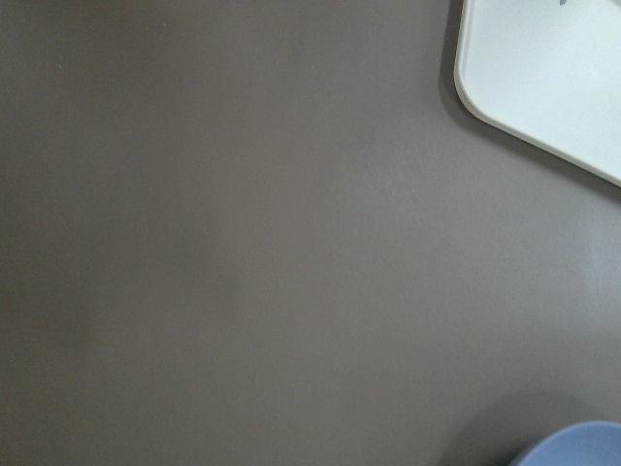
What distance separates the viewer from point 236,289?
25.6 centimetres

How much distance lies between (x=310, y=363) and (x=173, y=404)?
7.7 cm

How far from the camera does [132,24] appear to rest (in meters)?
0.271

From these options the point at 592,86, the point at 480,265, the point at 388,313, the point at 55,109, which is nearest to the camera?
the point at 55,109

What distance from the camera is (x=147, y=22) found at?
274mm

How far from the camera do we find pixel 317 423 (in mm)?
256

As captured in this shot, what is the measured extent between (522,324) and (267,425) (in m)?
0.195

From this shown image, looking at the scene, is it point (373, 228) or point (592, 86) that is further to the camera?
point (592, 86)

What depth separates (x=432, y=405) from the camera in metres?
0.283

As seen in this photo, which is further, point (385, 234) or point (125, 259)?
point (385, 234)

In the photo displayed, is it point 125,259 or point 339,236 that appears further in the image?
point 339,236

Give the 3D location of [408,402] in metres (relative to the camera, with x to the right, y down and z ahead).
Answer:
(0.060, 0.103, 0.278)

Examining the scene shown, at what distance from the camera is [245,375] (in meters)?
0.248

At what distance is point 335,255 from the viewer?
28.3cm

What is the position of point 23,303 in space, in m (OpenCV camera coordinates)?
(-0.139, 0.033, 0.218)

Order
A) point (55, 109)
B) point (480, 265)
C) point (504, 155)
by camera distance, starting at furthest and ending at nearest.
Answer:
point (504, 155), point (480, 265), point (55, 109)

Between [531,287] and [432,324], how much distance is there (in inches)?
3.65

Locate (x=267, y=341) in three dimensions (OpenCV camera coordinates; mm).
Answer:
(-25, 60, 256)

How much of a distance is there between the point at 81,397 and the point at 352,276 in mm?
161

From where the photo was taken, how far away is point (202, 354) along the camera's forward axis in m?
0.242

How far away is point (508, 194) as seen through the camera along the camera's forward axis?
0.346m

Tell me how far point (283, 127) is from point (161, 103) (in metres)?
0.075

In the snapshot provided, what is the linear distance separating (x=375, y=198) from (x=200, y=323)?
0.455 ft
